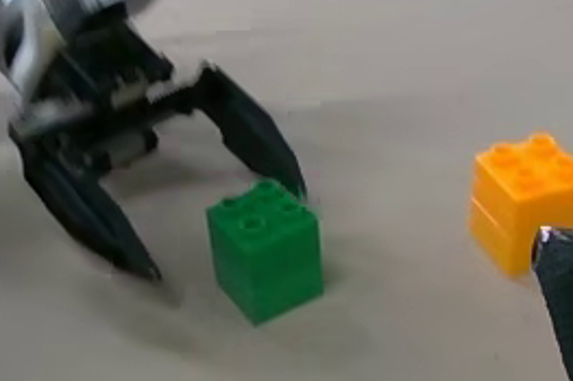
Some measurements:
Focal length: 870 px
With col = 1 - int(2 * x / width), which index would the orange-yellow cube seen at 532,186 get, column 0 or column 1? Format: JSON
Answer: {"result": "column 0"}
After rotating the photo 90 degrees counterclockwise, is the orange-yellow cube seen at 532,186 higher or lower than the green cube seen at 264,236? Format: JSON
Answer: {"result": "higher"}
